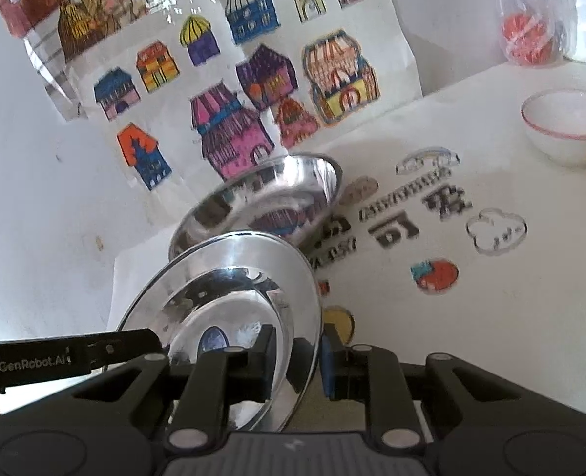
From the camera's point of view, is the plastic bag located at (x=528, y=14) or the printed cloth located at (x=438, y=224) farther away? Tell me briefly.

Looks like the plastic bag.

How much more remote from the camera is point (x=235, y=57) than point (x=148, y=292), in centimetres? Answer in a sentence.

I'd say 15 cm.

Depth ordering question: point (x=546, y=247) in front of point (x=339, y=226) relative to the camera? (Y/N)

Y

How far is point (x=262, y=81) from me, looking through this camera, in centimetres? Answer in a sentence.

I'd say 38 cm.

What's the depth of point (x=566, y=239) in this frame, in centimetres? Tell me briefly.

About 18 cm.

